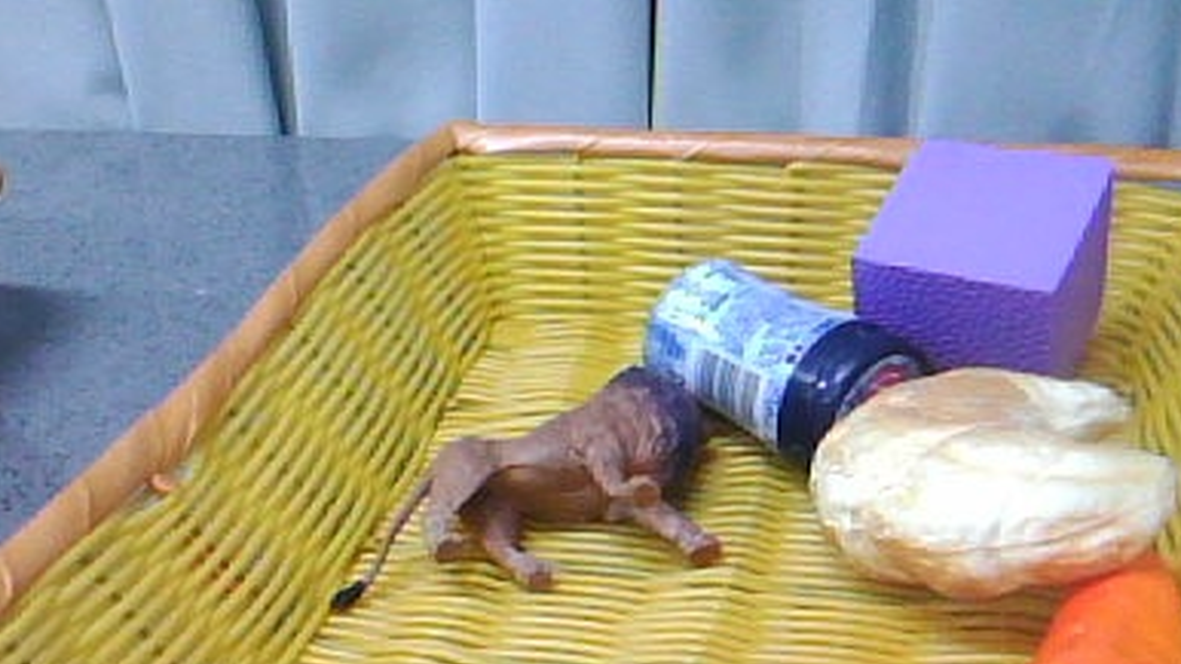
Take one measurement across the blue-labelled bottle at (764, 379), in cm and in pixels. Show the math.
Real span ≈ 4.2 cm
Endpoints: (737, 422), (813, 304)
Apparent span = √((813 - 737)² + (422 - 304)²) = 140 px
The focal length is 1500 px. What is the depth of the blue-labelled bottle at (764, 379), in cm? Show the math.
Distance = focal length × real span / apparent span = 1500 × 4.2 / 140 = 45.0 cm
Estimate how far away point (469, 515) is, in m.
0.43
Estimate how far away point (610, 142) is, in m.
0.55
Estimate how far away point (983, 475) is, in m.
0.36
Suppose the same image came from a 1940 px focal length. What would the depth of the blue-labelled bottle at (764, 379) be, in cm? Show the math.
Distance = focal length × real span / apparent span = 1940 × 4.2 / 140 = 58.2 cm
